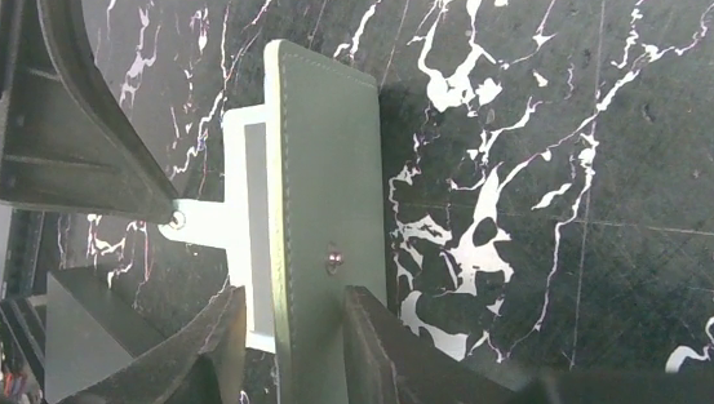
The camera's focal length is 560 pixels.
1. What's the distance from my viewpoint to the point at 474,26 in cm?
17.1
2. Say the depth of the point at 559,365. Measure in cm.
16.1
3. Which sits further from the lens, the point at 13,289 or the point at 346,125?
point at 13,289
4. please estimate depth for the point at 182,243
Measure in cm.
28.3
5. How far from the point at 182,243 is the point at 13,289 in cm?
24.2
6. Q: distance between the point at 357,212 and the point at 449,243 in cm?
3.3
7. Checking: how far is the point at 559,365 from the point at 474,26 in cm?
10.1
8. I want to know how far the point at 357,212 is from the camera. Measure in cm.
17.1
